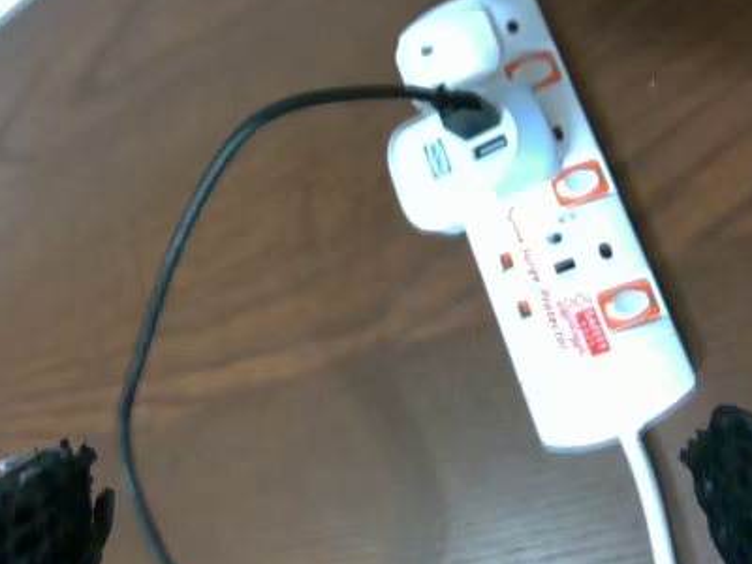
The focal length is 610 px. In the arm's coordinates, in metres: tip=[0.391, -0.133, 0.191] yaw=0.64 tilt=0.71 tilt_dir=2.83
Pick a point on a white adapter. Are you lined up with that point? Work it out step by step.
White adapter: at (502, 181)
Going straight down, the gripper lands at: (564, 392)
Gap right in the image ≈ -0.016 m
Gap up in the image ≈ 0.086 m
Image right, in the arm's axes = (cos(yaw), sin(yaw)) = (cos(0.64), sin(0.64)) = (0.802, 0.597)
Image up, in the arm's axes = (-sin(yaw), cos(yaw)) = (-0.597, 0.802)
Move = gap right × image right + gap up × image up = -0.016 × (0.802, 0.597) + 0.086 × (-0.597, 0.802) = (-0.064, 0.059) m
Goal = tip + move = (0.391, -0.133) + (-0.064, 0.059) = (0.327, -0.074) m
Distance to move = √((-0.064)² + 0.059²) = 0.087 m
Lined up (within 0.02 m)? 0.087 ≥ 0.02, so no
